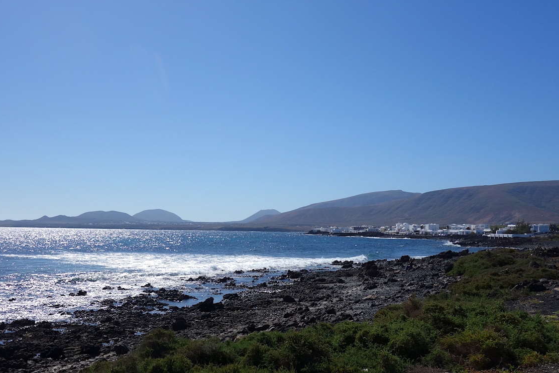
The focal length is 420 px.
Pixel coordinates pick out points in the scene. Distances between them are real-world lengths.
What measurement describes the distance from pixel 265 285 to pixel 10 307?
63.6ft

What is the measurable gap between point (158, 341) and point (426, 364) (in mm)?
8089

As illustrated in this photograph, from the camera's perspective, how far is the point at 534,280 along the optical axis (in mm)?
21872

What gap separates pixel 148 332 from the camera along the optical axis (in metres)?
20.5

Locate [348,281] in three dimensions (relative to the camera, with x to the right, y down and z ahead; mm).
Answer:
(6046, 8470, 36983)

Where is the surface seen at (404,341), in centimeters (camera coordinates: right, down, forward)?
(324, 402, 1081)

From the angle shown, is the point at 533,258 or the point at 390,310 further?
the point at 533,258

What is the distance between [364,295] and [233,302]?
8810mm

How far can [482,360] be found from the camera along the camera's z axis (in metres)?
10.0

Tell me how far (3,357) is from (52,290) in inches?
749

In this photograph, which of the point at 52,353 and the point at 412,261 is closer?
the point at 52,353

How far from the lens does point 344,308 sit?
23035 mm

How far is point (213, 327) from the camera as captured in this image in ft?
67.8

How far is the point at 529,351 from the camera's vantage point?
1047 centimetres

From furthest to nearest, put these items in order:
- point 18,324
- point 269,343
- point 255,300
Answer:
1. point 255,300
2. point 18,324
3. point 269,343

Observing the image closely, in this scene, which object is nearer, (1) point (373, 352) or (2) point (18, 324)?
(1) point (373, 352)

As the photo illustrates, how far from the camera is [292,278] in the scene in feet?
137

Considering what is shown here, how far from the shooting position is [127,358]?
1146 centimetres

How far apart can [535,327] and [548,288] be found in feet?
33.5

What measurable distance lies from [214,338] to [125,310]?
634 inches

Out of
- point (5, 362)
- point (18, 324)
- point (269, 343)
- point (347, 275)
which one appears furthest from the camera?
point (347, 275)

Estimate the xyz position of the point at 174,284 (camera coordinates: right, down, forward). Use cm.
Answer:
(-968, 914, 3839)

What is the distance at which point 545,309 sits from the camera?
16.3 metres
